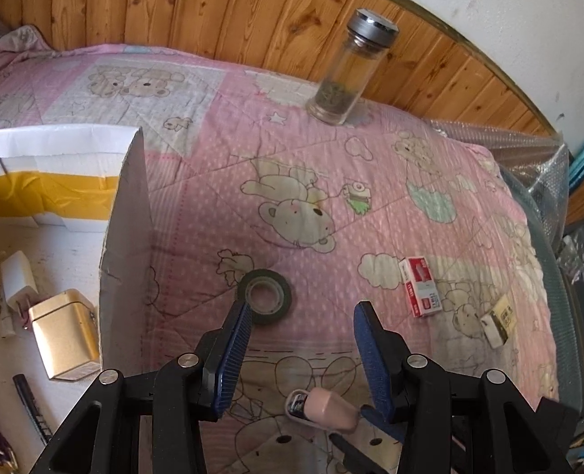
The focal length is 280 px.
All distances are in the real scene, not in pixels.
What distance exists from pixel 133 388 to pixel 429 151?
0.564 metres

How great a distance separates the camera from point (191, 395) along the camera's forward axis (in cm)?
6.7

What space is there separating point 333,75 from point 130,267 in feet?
1.180

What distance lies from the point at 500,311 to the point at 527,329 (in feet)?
0.467

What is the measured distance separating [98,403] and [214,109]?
0.358 m

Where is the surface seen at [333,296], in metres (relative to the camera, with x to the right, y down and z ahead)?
(0.039, 0.057, 0.257)

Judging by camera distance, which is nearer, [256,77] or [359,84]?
[359,84]

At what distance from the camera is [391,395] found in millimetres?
68

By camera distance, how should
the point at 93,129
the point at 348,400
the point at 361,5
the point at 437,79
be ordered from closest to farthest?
1. the point at 93,129
2. the point at 348,400
3. the point at 361,5
4. the point at 437,79

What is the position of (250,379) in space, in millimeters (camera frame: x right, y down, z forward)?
(-34, 112, 196)

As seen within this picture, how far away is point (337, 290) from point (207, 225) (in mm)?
138

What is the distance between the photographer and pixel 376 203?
13.52 inches

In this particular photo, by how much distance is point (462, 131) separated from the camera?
1.804 ft

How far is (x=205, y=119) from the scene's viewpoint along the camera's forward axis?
1.042 feet

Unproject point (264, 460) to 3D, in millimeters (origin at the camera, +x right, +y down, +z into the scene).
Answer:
(-23, 174, 163)

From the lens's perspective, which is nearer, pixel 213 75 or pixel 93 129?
pixel 93 129

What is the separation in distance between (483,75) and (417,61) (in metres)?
0.174

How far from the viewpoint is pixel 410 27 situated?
35.3cm

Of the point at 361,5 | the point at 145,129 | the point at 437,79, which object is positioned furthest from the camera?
the point at 437,79

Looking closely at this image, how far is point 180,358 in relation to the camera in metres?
0.078

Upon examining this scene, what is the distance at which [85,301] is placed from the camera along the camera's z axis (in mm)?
152

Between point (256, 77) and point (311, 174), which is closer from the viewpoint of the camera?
point (311, 174)

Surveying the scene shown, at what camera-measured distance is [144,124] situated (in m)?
0.285
